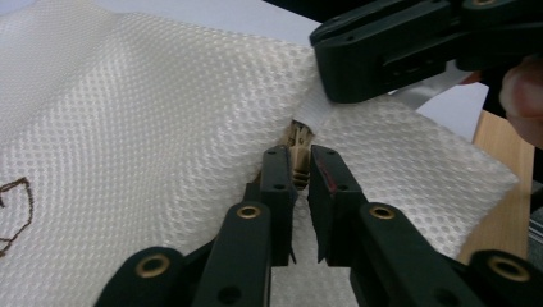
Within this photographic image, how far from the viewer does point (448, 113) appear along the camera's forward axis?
0.26 m

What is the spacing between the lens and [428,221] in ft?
0.35

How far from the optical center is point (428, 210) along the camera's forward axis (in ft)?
0.36

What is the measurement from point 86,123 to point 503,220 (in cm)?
29.8

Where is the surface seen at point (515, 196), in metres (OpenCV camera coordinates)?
(0.189, 0.033, 0.214)

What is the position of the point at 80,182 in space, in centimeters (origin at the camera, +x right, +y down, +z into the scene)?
(-11.0, 1.6, 15.9)

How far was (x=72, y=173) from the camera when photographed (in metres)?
0.16

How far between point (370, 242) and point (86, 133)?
0.19 m

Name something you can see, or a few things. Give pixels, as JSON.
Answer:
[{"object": "tan drawstring cord", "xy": [299, 137]}]

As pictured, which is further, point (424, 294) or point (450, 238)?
point (450, 238)

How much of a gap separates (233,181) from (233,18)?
0.855ft

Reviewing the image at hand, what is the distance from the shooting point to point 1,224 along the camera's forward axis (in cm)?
13.8

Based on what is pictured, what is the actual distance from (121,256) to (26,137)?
0.346 ft

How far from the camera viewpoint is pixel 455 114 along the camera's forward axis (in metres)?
0.26

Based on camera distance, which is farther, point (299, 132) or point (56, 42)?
point (56, 42)

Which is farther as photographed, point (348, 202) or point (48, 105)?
point (48, 105)

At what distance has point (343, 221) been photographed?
7.0 cm

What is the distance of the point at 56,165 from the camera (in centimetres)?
16.3
